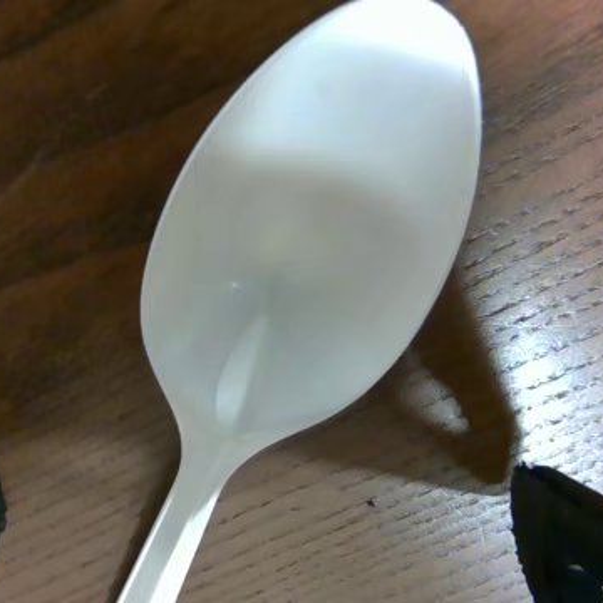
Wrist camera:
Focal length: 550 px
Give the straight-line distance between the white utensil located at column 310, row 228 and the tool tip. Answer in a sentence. The Euclidean distance from the gripper fingertips to the white utensil is 0.050 meters.
